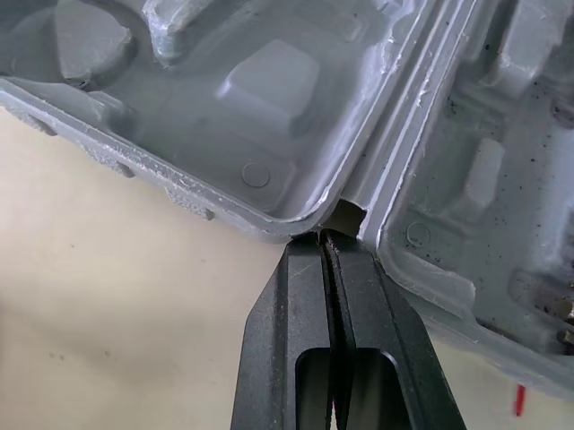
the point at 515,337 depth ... 3.9 in
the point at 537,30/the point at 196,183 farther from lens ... the point at 537,30
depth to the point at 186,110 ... 4.3 in
